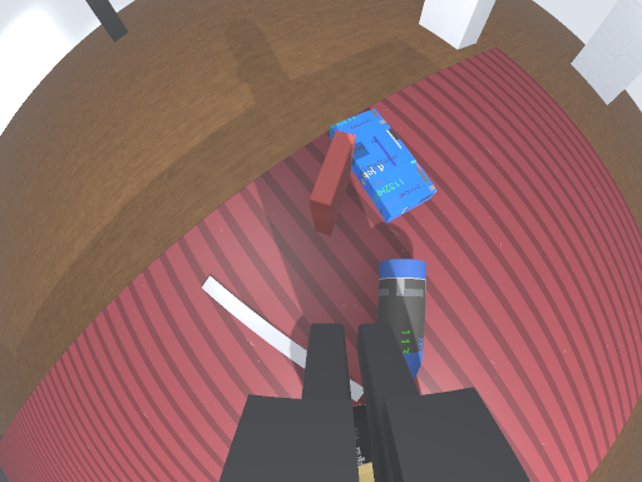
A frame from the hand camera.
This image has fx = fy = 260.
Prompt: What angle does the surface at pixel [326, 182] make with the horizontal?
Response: 0°.

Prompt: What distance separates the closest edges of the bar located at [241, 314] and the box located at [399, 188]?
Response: 0.146 m.

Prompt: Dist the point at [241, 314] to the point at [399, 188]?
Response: 0.194 m.

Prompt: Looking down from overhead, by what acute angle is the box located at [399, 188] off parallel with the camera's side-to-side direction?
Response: 62°.

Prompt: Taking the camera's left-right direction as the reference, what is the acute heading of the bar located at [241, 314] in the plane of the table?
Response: 35°.

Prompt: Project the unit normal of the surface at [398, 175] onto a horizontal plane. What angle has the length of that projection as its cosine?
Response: 90°.

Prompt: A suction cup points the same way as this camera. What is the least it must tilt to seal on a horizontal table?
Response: 14°.

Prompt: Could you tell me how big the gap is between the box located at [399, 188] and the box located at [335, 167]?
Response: 0.009 m.

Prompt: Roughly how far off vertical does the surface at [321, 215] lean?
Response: 0°.

